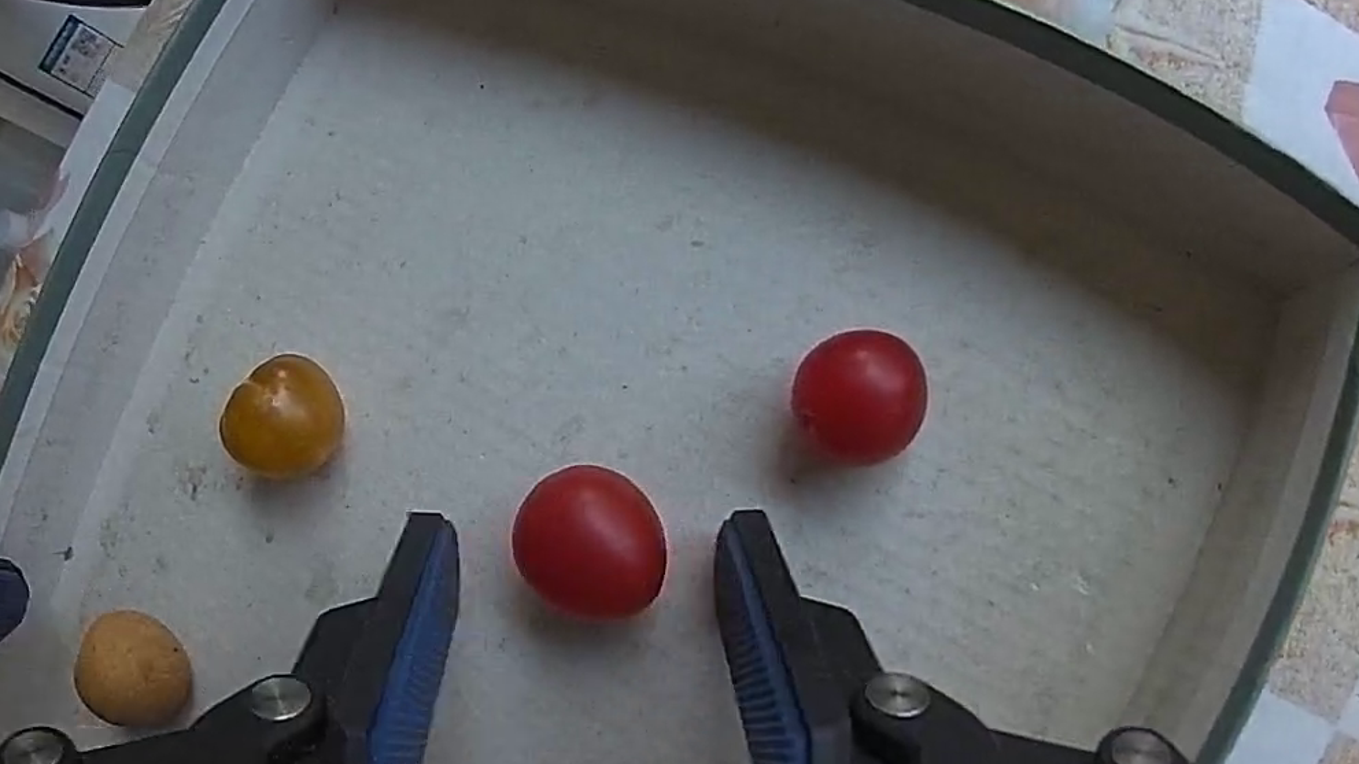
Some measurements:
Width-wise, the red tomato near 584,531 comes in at 0.022 metres.
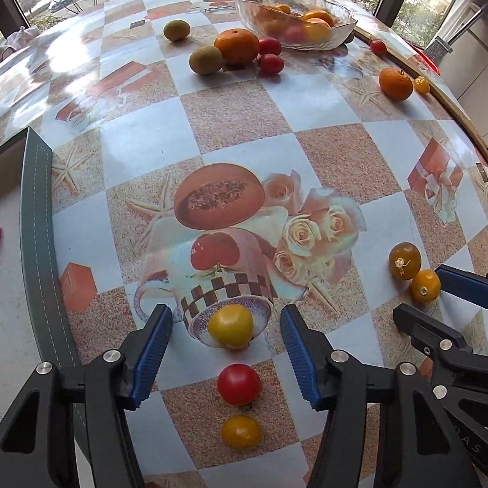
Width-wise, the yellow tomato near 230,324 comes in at 0.021 metres.
